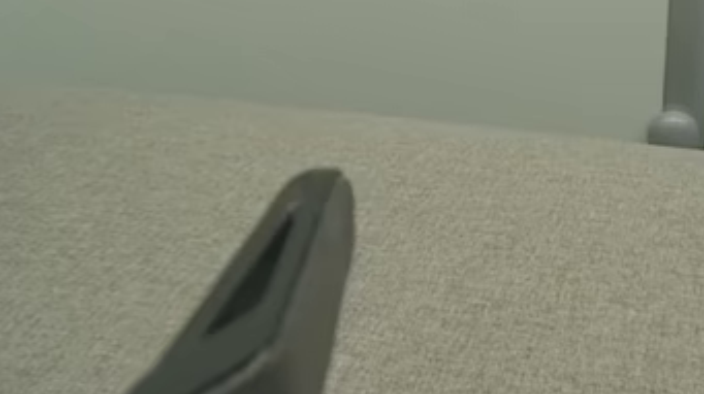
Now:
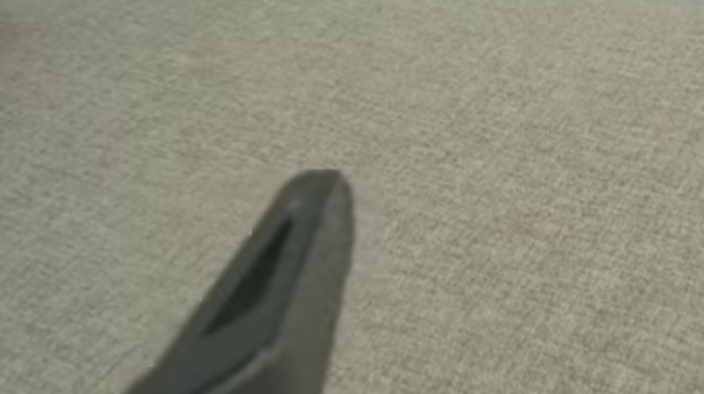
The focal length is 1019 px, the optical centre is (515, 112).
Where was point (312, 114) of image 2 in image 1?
[106, 224]
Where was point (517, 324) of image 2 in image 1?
hidden
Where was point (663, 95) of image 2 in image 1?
[372, 186]
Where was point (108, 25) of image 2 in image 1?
out of view
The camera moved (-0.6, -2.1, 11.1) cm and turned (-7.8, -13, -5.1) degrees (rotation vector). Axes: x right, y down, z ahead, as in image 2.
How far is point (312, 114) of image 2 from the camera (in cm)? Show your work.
Match in image 1: (106, 224)
Lens distortion: small
With the camera's turn undone = (106, 224) rotated by (7.8, 13, 5.1) degrees = (355, 57)
Parallax in y = 57 − 114 = -57 px
Pixels from centre = 57 − 112 = -55 px
Depth = (focal length × move down − pixels from centre × move ahead) ÷ parallax = (1019 × (-2.1) − (-55) × 11.1) ÷ (-57) = (-2139.9 − (-610.5)) ÷ (-57) = -1529.4 ÷ (-57) = 26.8 cm
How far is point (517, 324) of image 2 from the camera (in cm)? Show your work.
Match in image 1: hidden, so can't triangulate
Estimated depth ≈ 20.5 cm
